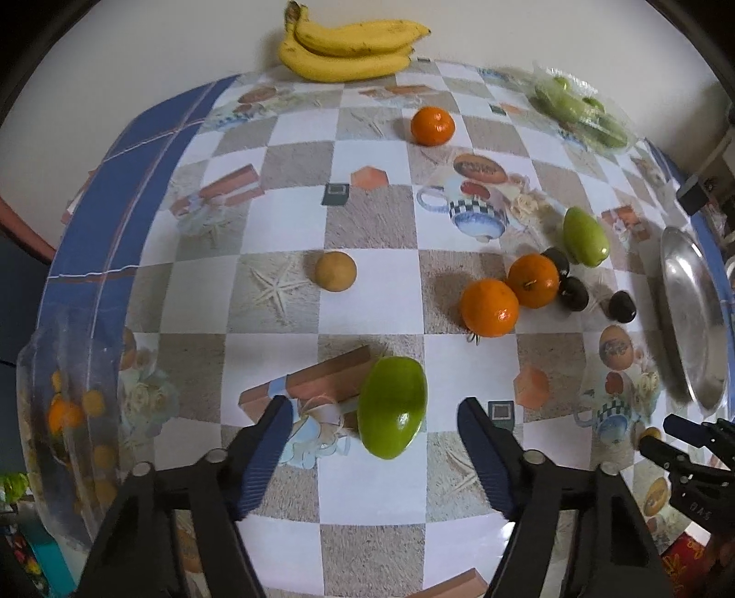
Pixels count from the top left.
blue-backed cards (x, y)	Blue-backed cards not found
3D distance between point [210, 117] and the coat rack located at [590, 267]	Not in view
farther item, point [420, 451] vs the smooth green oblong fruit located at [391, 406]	Point [420, 451]
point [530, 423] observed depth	16 centimeters
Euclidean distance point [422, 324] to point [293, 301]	9 centimeters
